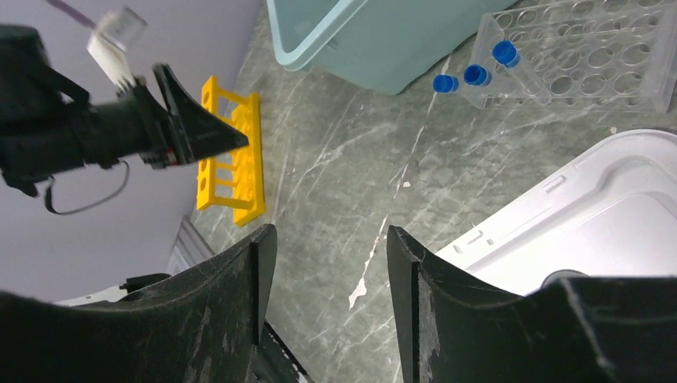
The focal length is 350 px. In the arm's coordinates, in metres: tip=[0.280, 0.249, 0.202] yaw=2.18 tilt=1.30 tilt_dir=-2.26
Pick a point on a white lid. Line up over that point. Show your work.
White lid: at (591, 223)
Where the gripper would land: (496, 265)
Error right in the picture ≈ 0.068 m
Error up in the picture ≈ 0.022 m
Picture right, in the arm's axes = (cos(yaw), sin(yaw)) = (cos(2.18), sin(2.18)) = (-0.572, 0.820)
Picture up, in the arm's axes = (-sin(yaw), cos(yaw)) = (-0.820, -0.572)
Move = error right × picture right + error up × picture up = 0.068 × (-0.572, 0.820) + 0.022 × (-0.820, -0.572) = (-0.057, 0.043) m
Target = tip + move = (0.280, 0.249) + (-0.057, 0.043) = (0.223, 0.292) m
Distance to move = √((-0.057)² + 0.043²) = 0.071 m
Lined up before the move (within 0.02 m)? 0.071 ≥ 0.02, so no
